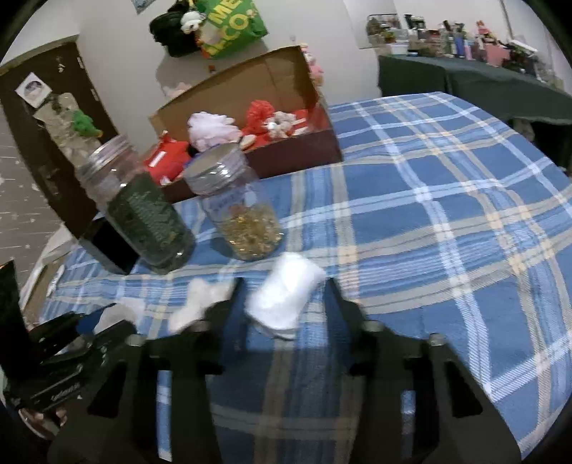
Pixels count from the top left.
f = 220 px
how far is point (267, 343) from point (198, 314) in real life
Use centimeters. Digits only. 5.1
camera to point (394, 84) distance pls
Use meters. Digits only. 0.801
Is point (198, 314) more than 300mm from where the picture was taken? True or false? false
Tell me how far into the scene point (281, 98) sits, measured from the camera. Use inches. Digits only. 15.4
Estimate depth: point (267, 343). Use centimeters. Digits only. 11.2
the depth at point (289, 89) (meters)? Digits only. 0.379
